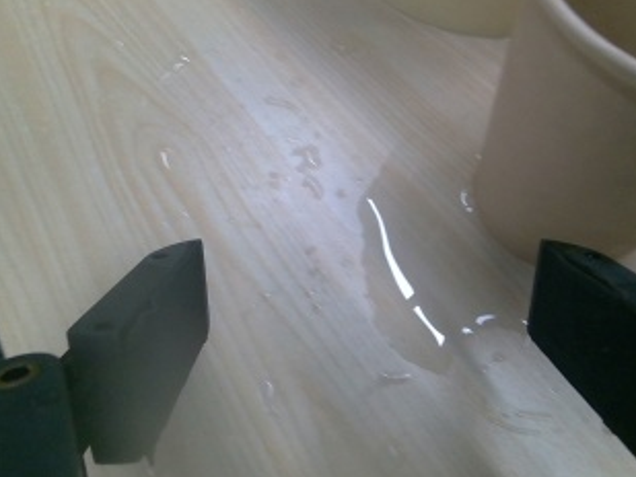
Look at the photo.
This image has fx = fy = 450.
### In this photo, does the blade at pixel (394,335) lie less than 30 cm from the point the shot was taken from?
I can't spot any blade.

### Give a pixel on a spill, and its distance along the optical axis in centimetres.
(408,290), 14.0 cm

